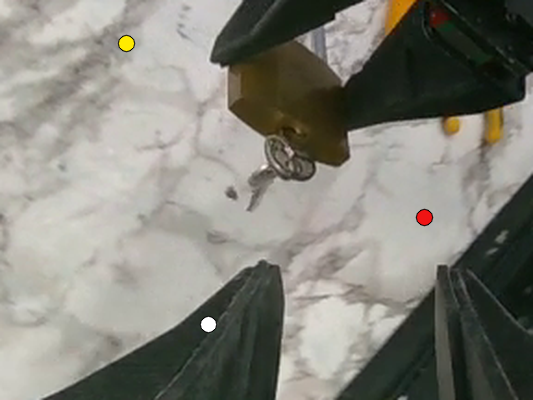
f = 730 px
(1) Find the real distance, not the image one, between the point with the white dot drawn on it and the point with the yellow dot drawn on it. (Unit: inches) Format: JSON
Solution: {"answer_in": 16.5}
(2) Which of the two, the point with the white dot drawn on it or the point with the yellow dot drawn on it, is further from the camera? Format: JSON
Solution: {"answer": "point with the yellow dot drawn on it"}
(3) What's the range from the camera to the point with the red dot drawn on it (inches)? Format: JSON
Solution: {"answer_in": 20.8}
